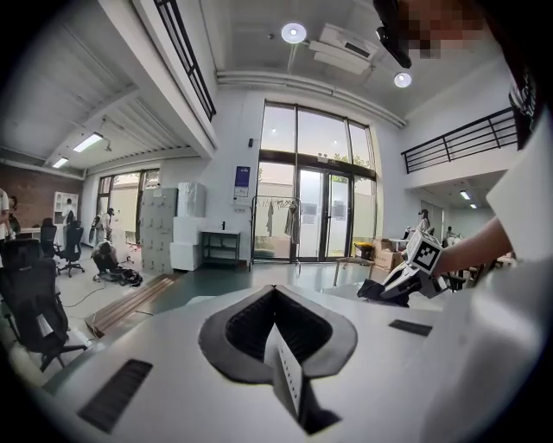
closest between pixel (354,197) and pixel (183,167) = pixel (183,167)
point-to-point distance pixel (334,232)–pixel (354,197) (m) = 1.1
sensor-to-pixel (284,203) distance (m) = 2.7
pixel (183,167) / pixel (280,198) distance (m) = 2.3
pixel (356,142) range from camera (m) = 3.1
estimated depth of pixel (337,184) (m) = 3.0
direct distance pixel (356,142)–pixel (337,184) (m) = 1.6
